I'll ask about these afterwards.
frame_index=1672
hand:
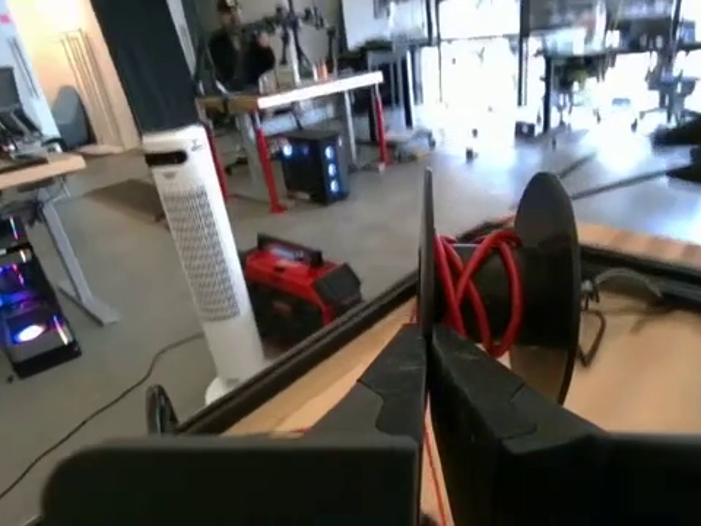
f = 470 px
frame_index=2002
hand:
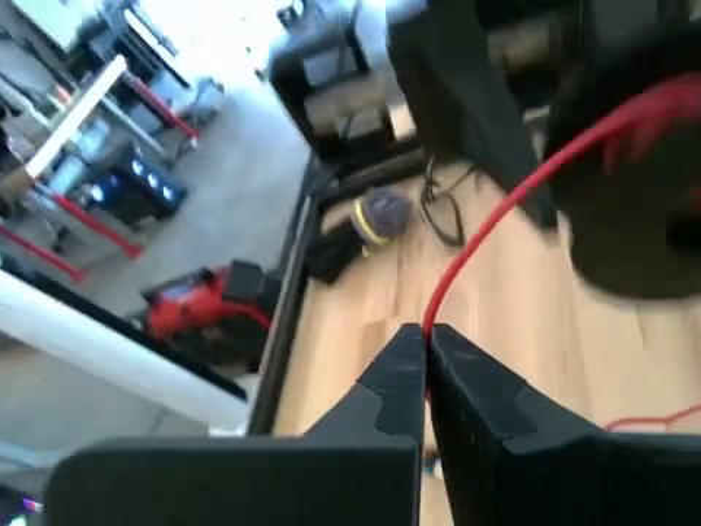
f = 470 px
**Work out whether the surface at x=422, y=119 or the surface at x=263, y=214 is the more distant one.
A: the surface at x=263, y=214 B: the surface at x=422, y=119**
A

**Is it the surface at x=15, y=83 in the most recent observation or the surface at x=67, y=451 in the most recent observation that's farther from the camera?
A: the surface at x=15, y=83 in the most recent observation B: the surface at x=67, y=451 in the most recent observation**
A

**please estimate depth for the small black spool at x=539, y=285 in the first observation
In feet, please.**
0.4 ft

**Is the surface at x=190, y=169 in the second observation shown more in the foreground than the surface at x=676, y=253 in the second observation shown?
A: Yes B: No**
B

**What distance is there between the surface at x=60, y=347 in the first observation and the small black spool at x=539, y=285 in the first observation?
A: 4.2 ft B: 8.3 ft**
B

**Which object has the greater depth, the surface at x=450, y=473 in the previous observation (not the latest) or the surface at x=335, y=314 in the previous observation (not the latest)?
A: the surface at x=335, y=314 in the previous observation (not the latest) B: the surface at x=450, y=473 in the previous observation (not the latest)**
A

